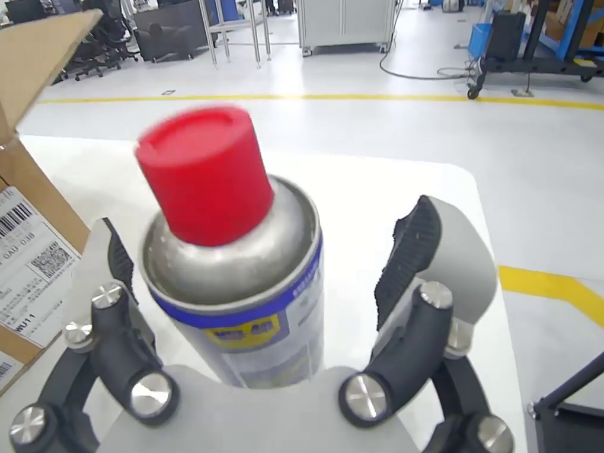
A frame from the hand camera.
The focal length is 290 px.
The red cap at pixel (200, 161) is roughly 31 millimetres across.
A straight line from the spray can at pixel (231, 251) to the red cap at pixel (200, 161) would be 30 millimetres long.
